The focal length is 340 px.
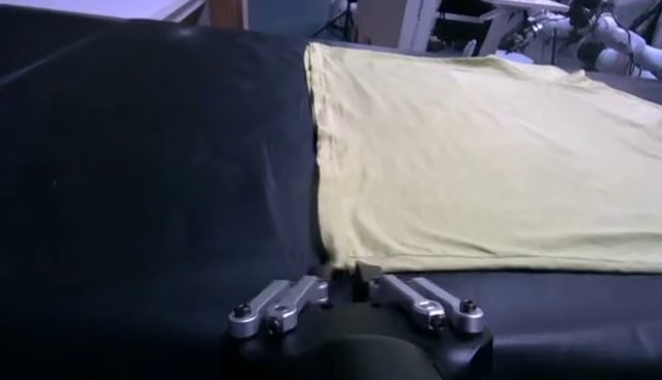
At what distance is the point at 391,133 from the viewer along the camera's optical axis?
1.274 feet

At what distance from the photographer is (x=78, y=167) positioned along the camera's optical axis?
0.282 metres

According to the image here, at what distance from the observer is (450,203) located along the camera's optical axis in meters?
0.309

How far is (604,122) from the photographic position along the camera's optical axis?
0.485m

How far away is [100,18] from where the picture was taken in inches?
21.82

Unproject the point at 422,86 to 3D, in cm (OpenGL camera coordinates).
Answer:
(13.1, 15.3, -49.3)

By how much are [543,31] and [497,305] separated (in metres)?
2.448

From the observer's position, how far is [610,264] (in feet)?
0.907

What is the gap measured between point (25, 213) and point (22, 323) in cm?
9.3

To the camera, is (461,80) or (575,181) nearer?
(575,181)

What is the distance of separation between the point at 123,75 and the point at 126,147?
16.1cm

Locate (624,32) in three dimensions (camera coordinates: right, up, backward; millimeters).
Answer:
(1287, 700, -1486)

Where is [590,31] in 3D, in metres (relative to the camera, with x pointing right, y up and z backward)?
(1.173, 0.727, -1.530)

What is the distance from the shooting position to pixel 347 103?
428 mm

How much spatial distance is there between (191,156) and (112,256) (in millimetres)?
119

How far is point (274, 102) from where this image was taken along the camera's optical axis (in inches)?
16.29

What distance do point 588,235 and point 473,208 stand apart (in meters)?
0.104

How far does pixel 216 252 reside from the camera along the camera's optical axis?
23.7 centimetres

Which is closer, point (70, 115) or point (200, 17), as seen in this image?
point (70, 115)

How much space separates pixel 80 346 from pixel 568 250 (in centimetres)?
35.3

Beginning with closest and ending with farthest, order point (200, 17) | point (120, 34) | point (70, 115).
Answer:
point (70, 115) < point (120, 34) < point (200, 17)

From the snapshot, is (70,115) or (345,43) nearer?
(70,115)

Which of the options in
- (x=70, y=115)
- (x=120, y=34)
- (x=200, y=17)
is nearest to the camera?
(x=70, y=115)
